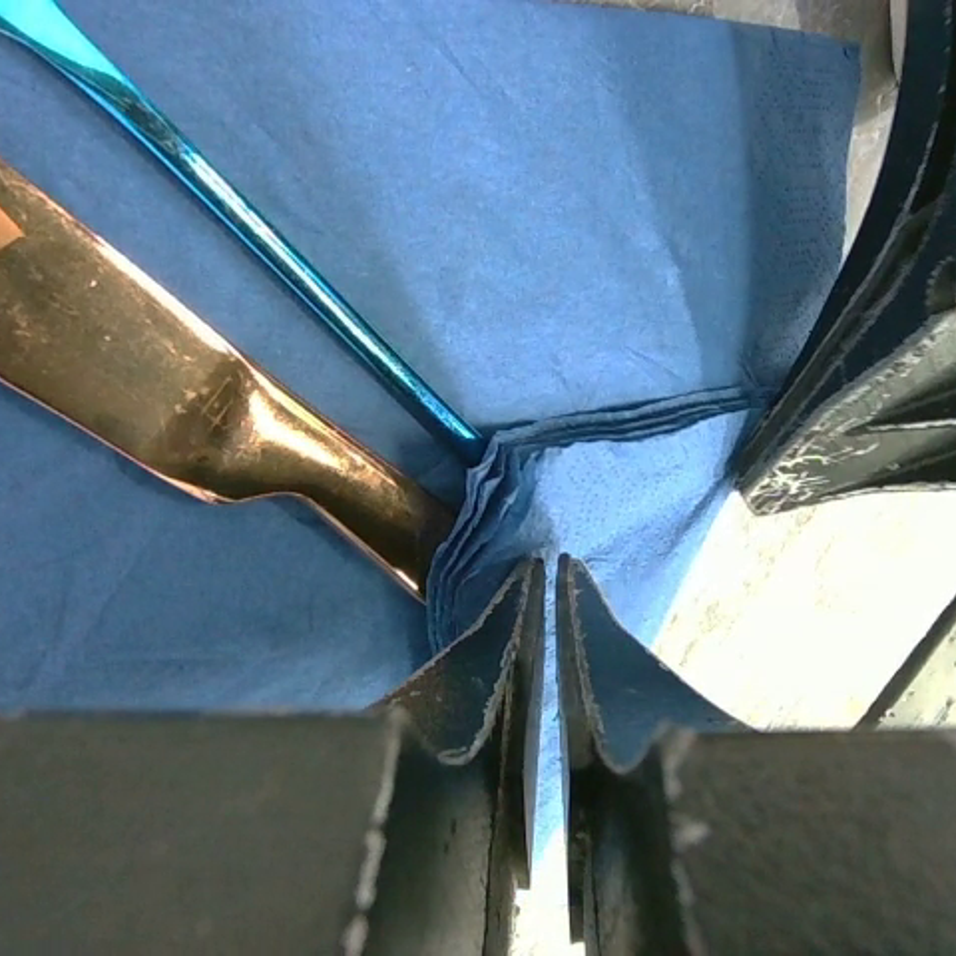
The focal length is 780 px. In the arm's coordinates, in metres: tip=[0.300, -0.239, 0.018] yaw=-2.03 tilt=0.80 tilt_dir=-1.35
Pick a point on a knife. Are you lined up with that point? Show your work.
Knife: pixel (14, 287)
Going straight down, the gripper lands at: (546, 578)
Error right in the image ≈ -0.071 m
Error up in the image ≈ 0.062 m
Image right, in the arm's axes = (cos(yaw), sin(yaw)) = (cos(-2.03), sin(-2.03)) = (-0.443, -0.896)
Image up, in the arm's axes = (-sin(yaw), cos(yaw)) = (0.896, -0.443)
Move = error right × image right + error up × image up = -0.071 × (-0.443, -0.896) + 0.062 × (0.896, -0.443) = (0.087, 0.036) m
New position = tip + move = (0.300, -0.239) + (0.087, 0.036) = (0.387, -0.203) m
Distance to move = √(0.087² + 0.036²) = 0.094 m
Lined up (within 0.02 m)? 0.094 ≥ 0.02, so no
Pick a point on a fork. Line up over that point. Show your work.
Fork: pixel (236, 210)
Going straight down, the gripper lands at: (546, 578)
Error right in the image ≈ -0.045 m
Error up in the image ≈ 0.069 m
Image right, in the arm's axes = (cos(yaw), sin(yaw)) = (cos(-2.03), sin(-2.03)) = (-0.443, -0.896)
Image up, in the arm's axes = (-sin(yaw), cos(yaw)) = (0.896, -0.443)
Move = error right × image right + error up × image up = -0.045 × (-0.443, -0.896) + 0.069 × (0.896, -0.443) = (0.082, 0.010) m
New position = tip + move = (0.300, -0.239) + (0.082, 0.010) = (0.382, -0.229) m
Distance to move = √(0.082² + 0.010²) = 0.083 m
Already lined up (within 0.02 m)? 0.083 ≥ 0.02, so no
